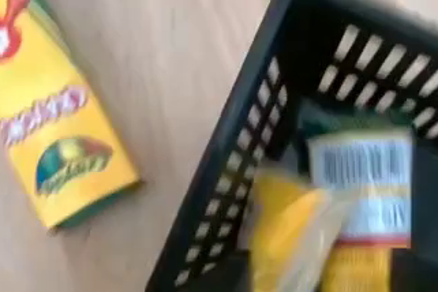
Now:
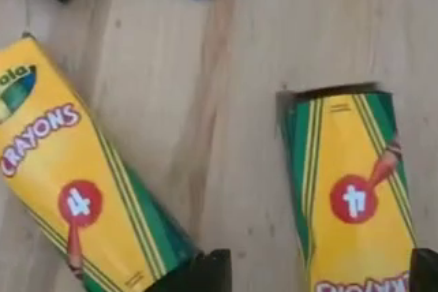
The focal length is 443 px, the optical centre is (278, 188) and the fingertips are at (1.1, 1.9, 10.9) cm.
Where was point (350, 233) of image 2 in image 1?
[6, 69]
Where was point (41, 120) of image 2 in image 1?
out of view
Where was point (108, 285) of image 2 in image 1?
out of view
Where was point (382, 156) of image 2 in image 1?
out of view
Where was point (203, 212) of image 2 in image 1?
out of view
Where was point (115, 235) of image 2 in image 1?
out of view
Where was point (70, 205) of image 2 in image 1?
out of view
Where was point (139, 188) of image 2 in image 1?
out of view
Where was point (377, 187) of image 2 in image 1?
[16, 20]
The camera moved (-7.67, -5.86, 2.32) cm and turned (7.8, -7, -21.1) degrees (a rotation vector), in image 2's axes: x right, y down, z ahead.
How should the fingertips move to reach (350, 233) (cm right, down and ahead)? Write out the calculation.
Match in image 1: (6, 69)
Lens distortion: small
Corrected for the turn = (6, 69) rotated by (-7.8, 7, 21.1) degrees = (127, 64)
Parallax in x = 127 − 350 = -223 px
Pixels from centre = 127 − 278 = -151 px
Depth = (focal length × move right − pixels from centre × move ahead) ÷ parallax = (443 × (-7.67) − (-151) × 2.32) ÷ (-223) = (-3397.81 − (-350.32)) ÷ (-223) = -3047.49 ÷ (-223) = 13.7 cm
Right of the camera = (x − centre x) × depth ÷ focal length = (350 − 278) × 13.7 ÷ 443 = 2.2 cm
Down from the camera = (y − centre y) × depth ÷ focal length = (233 − 188) × 13.7 ÷ 443 = 1.4 cm
Offset = (right, down, depth) − fingertips = (2.2, 1.4, 13.7) − (1.1, 1.9, 10.9) = (1.1, -0.5, 2.8) cm
If I closed now, would that point be between the fingertips? no
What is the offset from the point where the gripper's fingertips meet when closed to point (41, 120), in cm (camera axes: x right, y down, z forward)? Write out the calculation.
Match in image 1: out of view, so can't triangulate
Estimated depth ≈ 14.3 cm
Right of the camera = (x − centre x) × depth ÷ focal length = (41 − 278) × 14.3 ÷ 443 = -7.7 cm
Down from the camera = (y − centre y) × depth ÷ focal length = (120 − 188) × 14.3 ÷ 443 = -2.2 cm
Offset = (right, down, depth) − fingertips = (-7.7, -2.2, 14.3) − (1.1, 1.9, 10.9) = (-8.8, -4.1, 3.4) cm
If I closed now, would that point be between the fingertips? no
